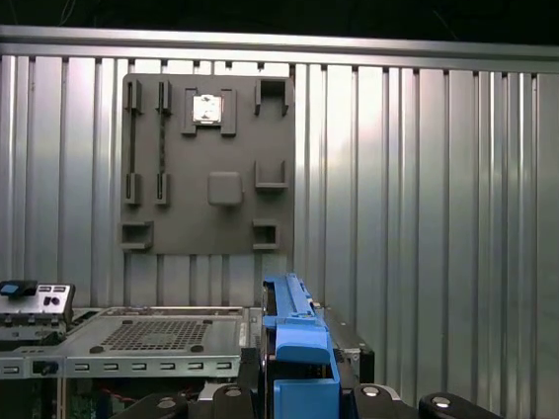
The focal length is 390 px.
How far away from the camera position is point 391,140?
49.3 centimetres

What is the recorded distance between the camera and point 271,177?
18.62 inches

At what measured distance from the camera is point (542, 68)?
511 mm

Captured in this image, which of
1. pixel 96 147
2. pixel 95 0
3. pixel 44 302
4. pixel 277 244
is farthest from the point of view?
pixel 95 0

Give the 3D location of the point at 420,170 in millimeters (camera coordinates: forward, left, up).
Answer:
(495, -177, 49)

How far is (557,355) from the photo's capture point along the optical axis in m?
0.503

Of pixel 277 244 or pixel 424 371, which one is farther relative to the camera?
pixel 424 371

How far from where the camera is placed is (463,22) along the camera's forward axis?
135.3 cm

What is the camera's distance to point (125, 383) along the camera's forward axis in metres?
0.315

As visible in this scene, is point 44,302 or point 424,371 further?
point 424,371

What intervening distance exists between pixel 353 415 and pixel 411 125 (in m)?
0.444

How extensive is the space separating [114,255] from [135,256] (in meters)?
0.026

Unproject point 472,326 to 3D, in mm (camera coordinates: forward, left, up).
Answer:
(494, -244, -148)

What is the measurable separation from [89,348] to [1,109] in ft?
1.075

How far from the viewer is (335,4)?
1.323 metres

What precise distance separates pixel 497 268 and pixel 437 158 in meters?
0.160

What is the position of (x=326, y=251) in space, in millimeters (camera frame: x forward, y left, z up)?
(484, -58, -52)

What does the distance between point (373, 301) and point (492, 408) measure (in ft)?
0.679

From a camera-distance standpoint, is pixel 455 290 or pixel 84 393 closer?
pixel 84 393

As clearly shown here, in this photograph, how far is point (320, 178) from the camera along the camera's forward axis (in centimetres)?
48.7

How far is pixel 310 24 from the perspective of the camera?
131.9 cm

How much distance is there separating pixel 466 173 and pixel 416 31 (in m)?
1.042

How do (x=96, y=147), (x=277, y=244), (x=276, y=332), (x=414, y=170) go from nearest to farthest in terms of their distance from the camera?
1. (x=276, y=332)
2. (x=277, y=244)
3. (x=96, y=147)
4. (x=414, y=170)
